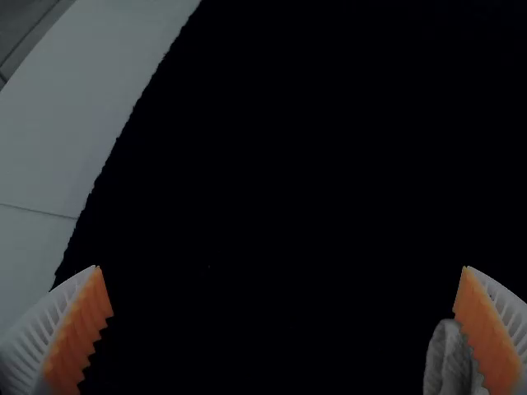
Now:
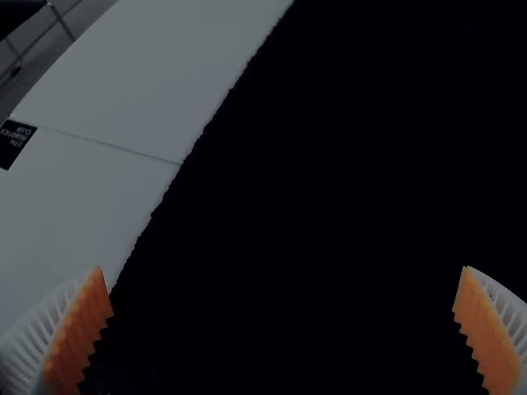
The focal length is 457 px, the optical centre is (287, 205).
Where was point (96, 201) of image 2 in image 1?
[15, 264]
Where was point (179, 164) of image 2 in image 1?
[79, 220]
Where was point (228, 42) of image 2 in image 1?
[119, 86]
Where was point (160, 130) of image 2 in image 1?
[61, 187]
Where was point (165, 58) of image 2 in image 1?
[63, 112]
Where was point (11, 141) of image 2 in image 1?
out of view
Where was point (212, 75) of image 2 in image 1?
[105, 123]
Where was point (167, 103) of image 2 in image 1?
[66, 159]
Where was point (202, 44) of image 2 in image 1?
[95, 93]
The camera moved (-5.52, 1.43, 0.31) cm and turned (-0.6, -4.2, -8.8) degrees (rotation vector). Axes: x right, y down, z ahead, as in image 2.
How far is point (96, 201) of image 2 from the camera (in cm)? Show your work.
Same point in image 1: (15, 264)
Lens distortion: too large to triangulate
Estimated depth ≈ 29.4 cm
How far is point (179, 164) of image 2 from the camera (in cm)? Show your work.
Same point in image 1: (79, 220)
Lens distortion: too large to triangulate
Estimated depth ≈ 31.2 cm
